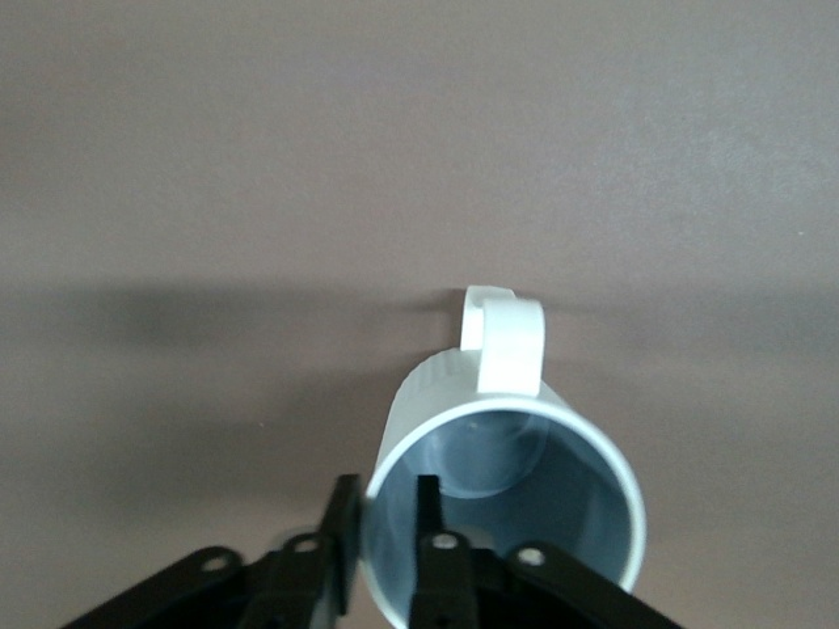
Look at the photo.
Horizontally, the cup at pixel (x=528, y=472) is offset from the gripper to the right.
